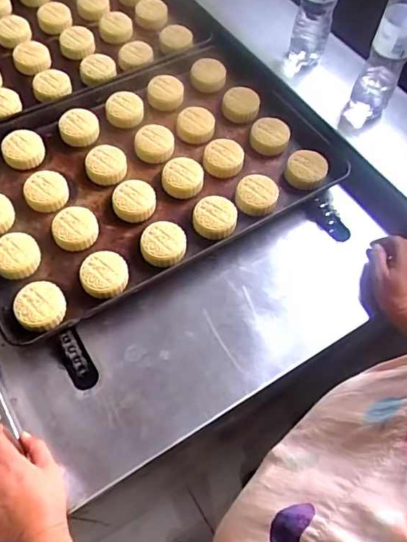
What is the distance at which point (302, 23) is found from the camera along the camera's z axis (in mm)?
870

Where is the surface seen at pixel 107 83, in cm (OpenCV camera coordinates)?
(-17.9, -35.2, 85.4)

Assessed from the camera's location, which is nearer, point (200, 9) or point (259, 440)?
point (200, 9)

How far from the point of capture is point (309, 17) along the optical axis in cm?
85.1

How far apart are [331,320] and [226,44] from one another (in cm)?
57.6

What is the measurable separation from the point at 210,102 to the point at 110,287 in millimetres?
467

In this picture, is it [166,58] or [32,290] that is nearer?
[32,290]

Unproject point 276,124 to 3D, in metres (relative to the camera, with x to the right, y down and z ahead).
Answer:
(0.130, -0.262, 0.828)

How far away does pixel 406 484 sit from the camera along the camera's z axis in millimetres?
261

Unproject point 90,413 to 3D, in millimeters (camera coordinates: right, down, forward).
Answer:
(-148, 187, 597)

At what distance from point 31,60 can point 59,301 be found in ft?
1.691

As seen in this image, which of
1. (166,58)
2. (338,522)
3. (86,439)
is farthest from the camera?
(166,58)

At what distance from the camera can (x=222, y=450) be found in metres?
1.227

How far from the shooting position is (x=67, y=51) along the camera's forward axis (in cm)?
91.0

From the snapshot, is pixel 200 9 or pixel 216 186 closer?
pixel 216 186

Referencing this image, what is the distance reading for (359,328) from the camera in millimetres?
686

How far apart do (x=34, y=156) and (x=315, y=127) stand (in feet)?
1.581

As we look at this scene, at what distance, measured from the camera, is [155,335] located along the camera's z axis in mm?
654

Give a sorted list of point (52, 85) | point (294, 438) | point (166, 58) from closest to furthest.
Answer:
point (294, 438)
point (52, 85)
point (166, 58)

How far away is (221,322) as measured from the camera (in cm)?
67.3

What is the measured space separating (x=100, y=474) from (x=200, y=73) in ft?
2.381

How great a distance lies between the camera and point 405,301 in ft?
2.186

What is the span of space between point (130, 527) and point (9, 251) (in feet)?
3.107
